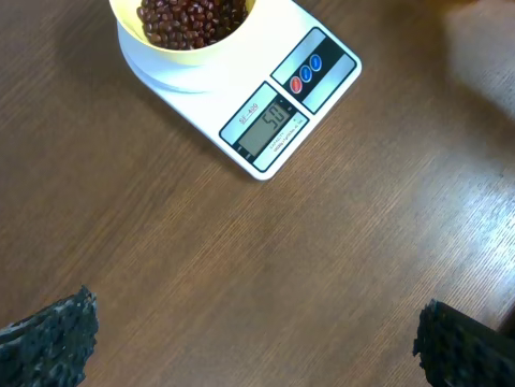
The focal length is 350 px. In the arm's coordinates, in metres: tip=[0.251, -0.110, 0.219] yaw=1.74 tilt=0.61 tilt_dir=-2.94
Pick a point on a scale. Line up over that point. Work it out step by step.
Scale: pixel (278, 113)
Going straight down, the gripper lands at: (266, 268)
Offset right in the image ~ 0.010 m
Offset up in the image ~ 0.140 m
Image right, in the arm's axes = (cos(yaw), sin(yaw)) = (cos(1.74), sin(1.74)) = (-0.168, 0.986)
Image up, in the arm's axes = (-sin(yaw), cos(yaw)) = (-0.986, -0.168)
Move = offset right * image right + offset up * image up = 0.010 * (-0.168, 0.986) + 0.140 * (-0.986, -0.168) = (-0.140, -0.014) m
Goal = tip + move = (0.251, -0.110) + (-0.140, -0.014) = (0.111, -0.124) m
Distance to move = sqrt((-0.140)**2 + (-0.014)**2) = 0.141 m
Lined up already (within 0.02 m)? 0.141 >= 0.02, so no
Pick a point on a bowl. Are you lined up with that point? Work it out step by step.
Bowl: pixel (188, 24)
Going straight down, the gripper lands at: (266, 268)
Offset right in the image ~ -0.069 m
Offset up in the image ~ 0.208 m
Image right, in the arm's axes = (cos(yaw), sin(yaw)) = (cos(1.74), sin(1.74)) = (-0.168, 0.986)
Image up, in the arm's axes = (-sin(yaw), cos(yaw)) = (-0.986, -0.168)
Move = offset right * image right + offset up * image up = -0.069 * (-0.168, 0.986) + 0.208 * (-0.986, -0.168) = (-0.193, -0.103) m
Goal = tip + move = (0.251, -0.110) + (-0.193, -0.103) = (0.058, -0.213) m
Distance to move = sqrt((-0.193)**2 + (-0.103)**2) = 0.219 m
Lined up (within 0.02 m)? 0.219 >= 0.02, so no
